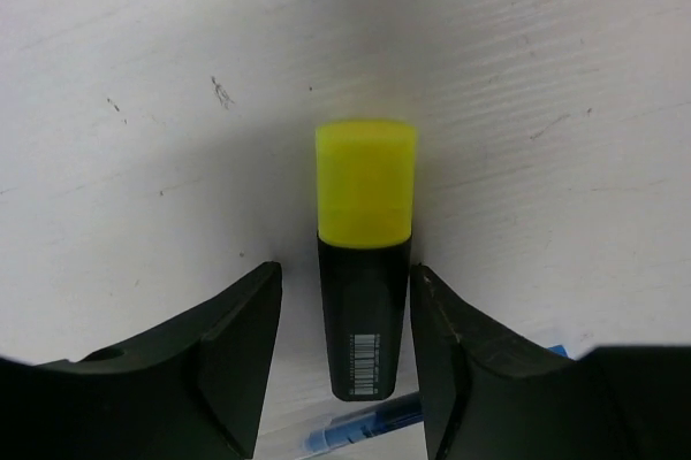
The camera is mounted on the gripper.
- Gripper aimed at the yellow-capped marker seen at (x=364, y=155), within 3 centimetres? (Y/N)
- N
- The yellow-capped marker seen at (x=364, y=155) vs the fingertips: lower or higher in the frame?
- higher
